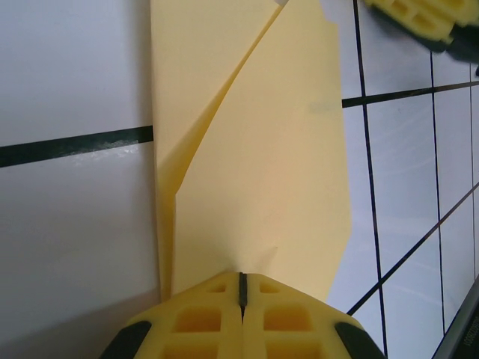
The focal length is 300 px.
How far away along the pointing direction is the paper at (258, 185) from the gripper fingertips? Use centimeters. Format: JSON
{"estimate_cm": 2.2}
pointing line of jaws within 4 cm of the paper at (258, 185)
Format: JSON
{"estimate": true}
